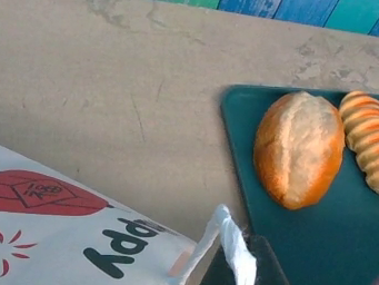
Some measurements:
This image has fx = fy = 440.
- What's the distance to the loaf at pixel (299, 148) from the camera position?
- Its depth is about 42.2 cm.
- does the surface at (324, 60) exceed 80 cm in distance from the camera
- No.
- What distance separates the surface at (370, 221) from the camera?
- That's 45.6 cm.
